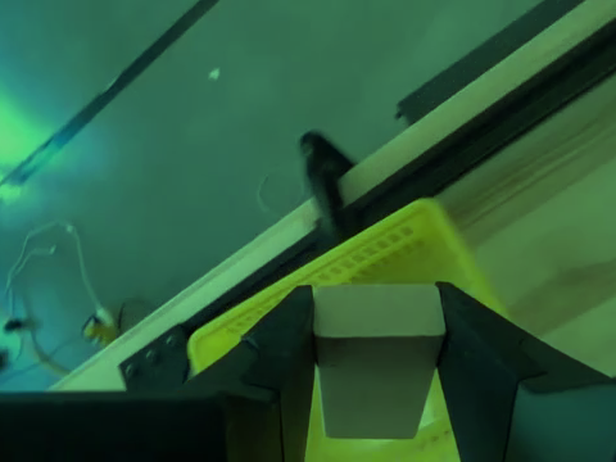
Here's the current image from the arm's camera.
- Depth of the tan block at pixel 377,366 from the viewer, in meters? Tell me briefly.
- 0.09 m from the camera.
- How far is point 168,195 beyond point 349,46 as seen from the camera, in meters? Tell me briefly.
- 0.21 m behind.
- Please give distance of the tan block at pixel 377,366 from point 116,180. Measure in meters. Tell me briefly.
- Approximately 1.65 m.
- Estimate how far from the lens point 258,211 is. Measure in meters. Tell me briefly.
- Looks like 1.27 m.
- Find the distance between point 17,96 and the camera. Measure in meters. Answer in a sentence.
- That's 1.92 m.
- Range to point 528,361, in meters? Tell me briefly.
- 0.06 m from the camera.
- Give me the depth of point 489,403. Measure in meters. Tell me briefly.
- 0.07 m or so.
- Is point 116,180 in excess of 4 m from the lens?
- No
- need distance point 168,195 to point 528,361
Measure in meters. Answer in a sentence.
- The distance is about 1.47 m.
